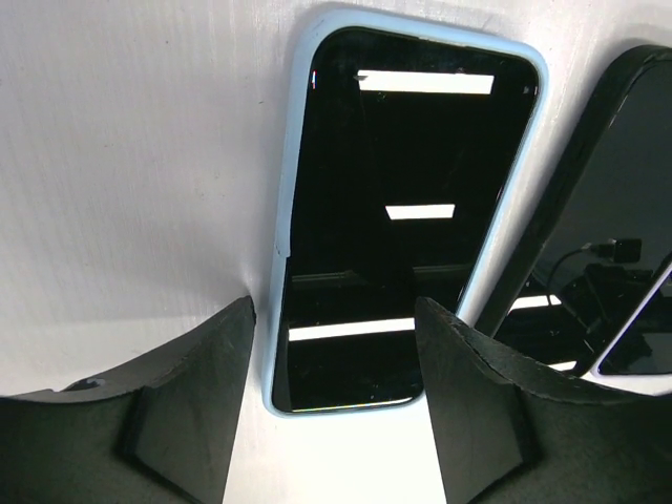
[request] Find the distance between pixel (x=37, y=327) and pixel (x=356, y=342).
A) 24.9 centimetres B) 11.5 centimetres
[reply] B
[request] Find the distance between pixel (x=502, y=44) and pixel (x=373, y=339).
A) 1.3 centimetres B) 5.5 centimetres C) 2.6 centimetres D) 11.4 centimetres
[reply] D
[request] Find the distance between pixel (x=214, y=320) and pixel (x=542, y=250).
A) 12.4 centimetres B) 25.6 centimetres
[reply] A
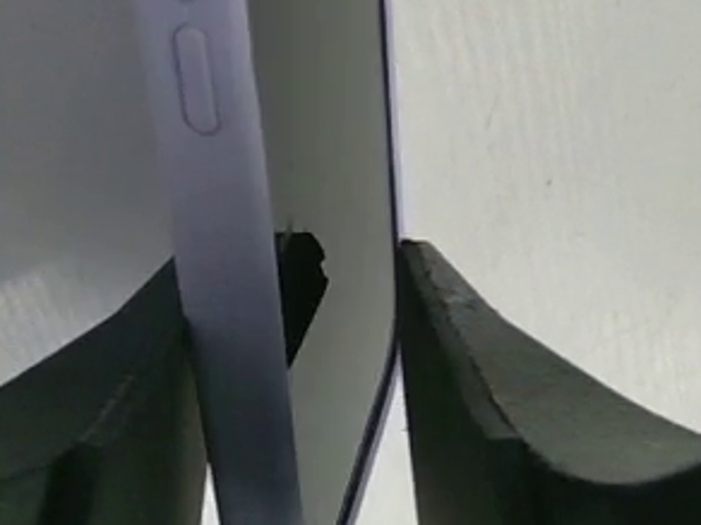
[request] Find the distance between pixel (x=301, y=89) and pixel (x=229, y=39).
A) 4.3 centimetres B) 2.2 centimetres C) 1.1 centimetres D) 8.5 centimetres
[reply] B
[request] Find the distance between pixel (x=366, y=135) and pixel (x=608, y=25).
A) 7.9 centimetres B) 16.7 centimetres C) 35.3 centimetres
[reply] A
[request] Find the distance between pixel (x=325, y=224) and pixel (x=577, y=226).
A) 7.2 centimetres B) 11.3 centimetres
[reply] B
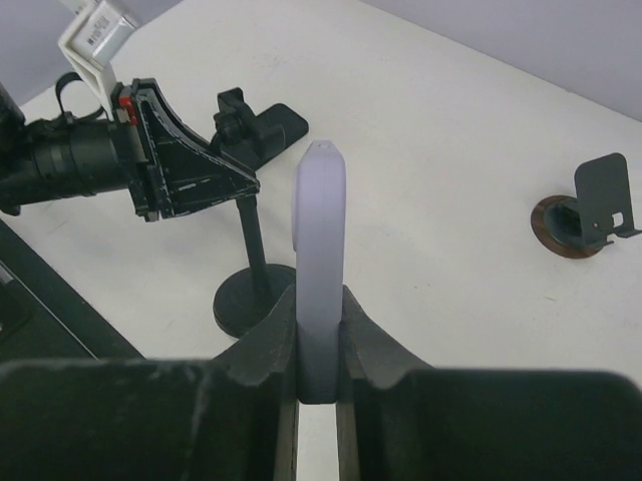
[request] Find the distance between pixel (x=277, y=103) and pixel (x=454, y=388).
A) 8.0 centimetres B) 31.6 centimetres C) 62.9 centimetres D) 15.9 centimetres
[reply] C
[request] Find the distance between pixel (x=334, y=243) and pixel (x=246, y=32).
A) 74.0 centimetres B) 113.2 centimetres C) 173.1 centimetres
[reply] A
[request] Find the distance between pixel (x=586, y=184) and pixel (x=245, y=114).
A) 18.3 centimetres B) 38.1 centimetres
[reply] B
